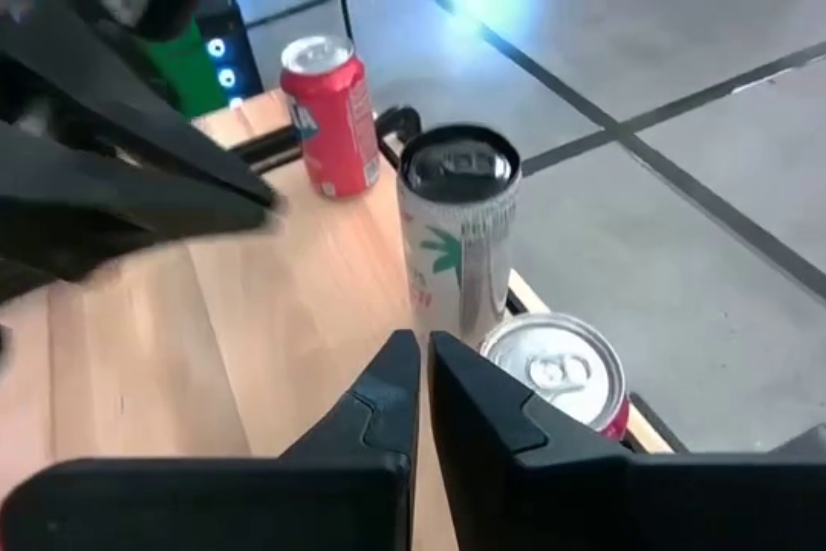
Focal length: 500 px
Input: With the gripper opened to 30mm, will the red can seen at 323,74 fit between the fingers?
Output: No.
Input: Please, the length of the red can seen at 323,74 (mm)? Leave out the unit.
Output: 125
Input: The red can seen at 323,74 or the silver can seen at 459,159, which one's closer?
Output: silver can
